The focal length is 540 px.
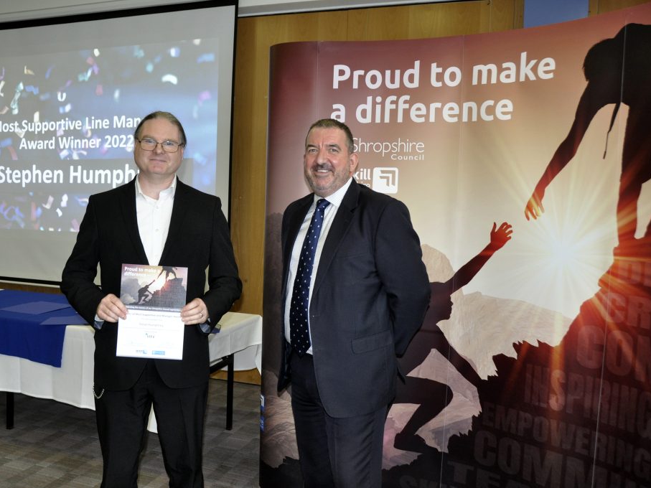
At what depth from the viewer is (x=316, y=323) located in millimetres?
1808

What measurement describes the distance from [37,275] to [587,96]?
5132 millimetres

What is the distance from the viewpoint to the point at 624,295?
2.24m

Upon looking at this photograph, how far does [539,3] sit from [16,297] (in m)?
4.31

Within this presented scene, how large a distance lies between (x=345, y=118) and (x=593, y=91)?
3.60 ft

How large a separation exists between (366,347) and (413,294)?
0.78ft

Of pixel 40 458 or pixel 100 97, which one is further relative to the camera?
pixel 100 97

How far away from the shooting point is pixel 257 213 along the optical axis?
4.90m

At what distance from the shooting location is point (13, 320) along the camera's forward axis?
3085 millimetres

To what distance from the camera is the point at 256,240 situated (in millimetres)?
4921

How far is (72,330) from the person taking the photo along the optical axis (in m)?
3.00

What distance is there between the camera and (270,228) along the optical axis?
277 centimetres

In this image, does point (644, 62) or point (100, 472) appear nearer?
point (644, 62)

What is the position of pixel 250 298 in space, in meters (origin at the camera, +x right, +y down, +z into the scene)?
(-0.70, 0.51, 4.97)

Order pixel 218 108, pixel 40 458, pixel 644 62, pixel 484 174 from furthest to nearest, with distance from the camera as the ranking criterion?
pixel 218 108 > pixel 40 458 > pixel 484 174 > pixel 644 62

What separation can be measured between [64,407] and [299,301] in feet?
9.54

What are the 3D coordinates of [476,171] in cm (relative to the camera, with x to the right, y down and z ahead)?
(71, -34, 255)

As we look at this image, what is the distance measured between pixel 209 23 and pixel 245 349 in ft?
9.31

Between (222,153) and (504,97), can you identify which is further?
(222,153)

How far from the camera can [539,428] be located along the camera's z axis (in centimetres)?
244

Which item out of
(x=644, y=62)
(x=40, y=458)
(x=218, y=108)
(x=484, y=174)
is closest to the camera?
(x=644, y=62)

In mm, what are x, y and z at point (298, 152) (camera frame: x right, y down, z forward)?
(-136, -465, 2730)

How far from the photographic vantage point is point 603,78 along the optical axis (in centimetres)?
226
